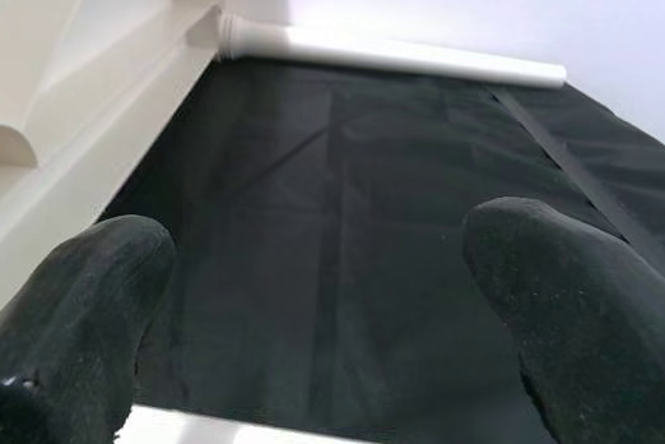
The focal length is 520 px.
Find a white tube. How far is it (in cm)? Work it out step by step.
Position in the image: (243, 36)
Opposite edges: (221, 36), (565, 68)
Apparent size = sqrt((565 - 221)**2 + (68 - 36)**2) = 345 px
Physical size ~ 41.0 cm
Depth = focal length * physical size / apparent size = 520 * 41.0 / 345 = 61.8 cm
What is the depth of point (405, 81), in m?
0.634
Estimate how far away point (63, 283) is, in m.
0.069
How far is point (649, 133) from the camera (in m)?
0.590
